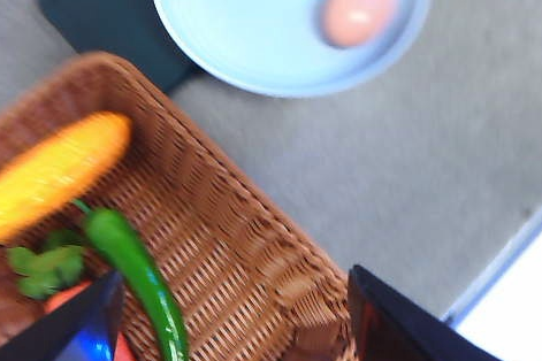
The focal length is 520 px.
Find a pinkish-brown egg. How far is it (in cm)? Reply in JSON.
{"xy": [361, 6], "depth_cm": 41.9}
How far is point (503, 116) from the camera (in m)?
0.462
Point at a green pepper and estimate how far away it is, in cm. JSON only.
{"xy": [114, 239], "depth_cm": 37.4}
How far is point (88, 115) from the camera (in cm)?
42.8
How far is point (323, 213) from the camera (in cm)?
42.8
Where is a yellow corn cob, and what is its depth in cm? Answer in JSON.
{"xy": [47, 176], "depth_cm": 37.6}
